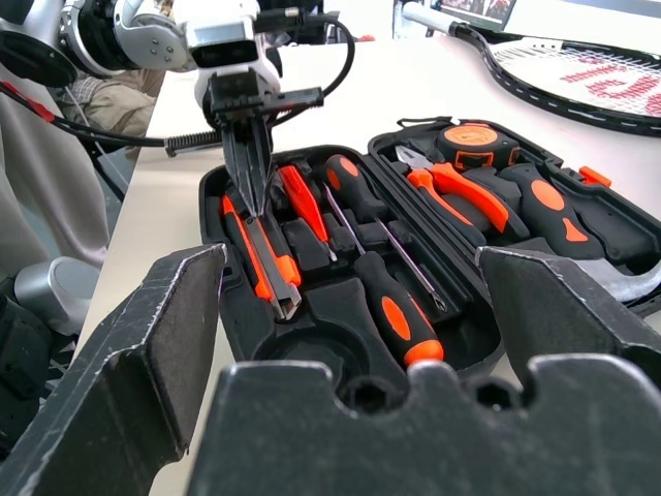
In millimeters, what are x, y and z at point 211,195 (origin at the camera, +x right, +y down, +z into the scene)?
(-92, -39, 330)

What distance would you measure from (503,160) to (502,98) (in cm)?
23.3

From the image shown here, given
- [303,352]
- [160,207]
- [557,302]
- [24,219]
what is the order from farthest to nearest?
[24,219], [160,207], [303,352], [557,302]

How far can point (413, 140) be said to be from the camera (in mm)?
388

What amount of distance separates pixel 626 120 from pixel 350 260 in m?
0.386

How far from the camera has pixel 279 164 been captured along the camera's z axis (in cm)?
35.6

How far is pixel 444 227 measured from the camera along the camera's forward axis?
27.5 centimetres

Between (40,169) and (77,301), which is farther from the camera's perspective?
(40,169)

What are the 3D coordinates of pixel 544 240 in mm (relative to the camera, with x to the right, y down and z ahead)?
(143, -2, 267)

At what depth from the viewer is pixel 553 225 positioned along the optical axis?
0.274 metres

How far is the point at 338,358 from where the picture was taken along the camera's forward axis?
211mm

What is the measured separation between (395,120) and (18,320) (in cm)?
44.5

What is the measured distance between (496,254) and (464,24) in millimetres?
805

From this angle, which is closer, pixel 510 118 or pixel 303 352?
pixel 303 352

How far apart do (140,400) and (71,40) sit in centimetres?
37.7

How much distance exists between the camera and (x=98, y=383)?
5.7 cm

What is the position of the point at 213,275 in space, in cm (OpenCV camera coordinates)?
(-2.7, 0.7, 9.6)

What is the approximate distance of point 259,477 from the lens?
0.038 meters

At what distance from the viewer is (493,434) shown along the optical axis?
0.140 ft

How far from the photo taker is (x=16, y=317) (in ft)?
1.251

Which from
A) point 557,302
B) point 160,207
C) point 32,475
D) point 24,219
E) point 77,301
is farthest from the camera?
point 24,219

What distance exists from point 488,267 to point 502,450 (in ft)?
0.212

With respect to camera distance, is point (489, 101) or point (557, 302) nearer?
point (557, 302)
